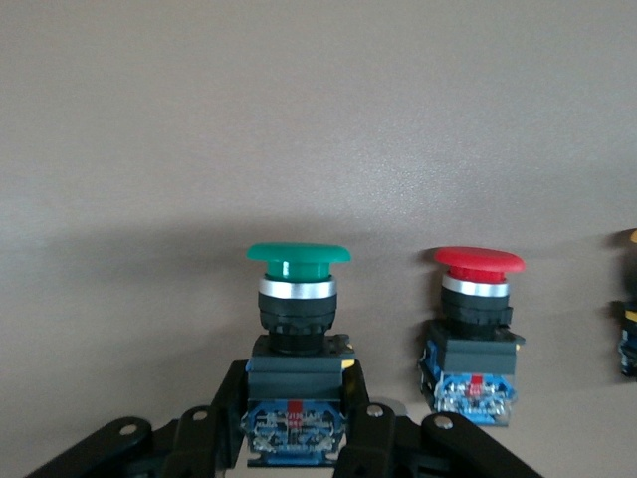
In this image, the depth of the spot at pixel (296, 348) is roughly 13.5 centimeters.
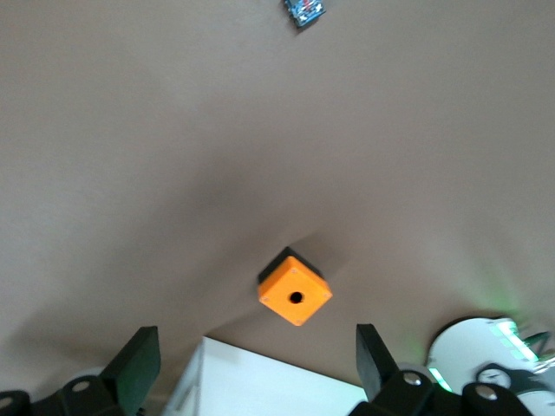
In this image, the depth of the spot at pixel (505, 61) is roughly 44.9 centimeters.
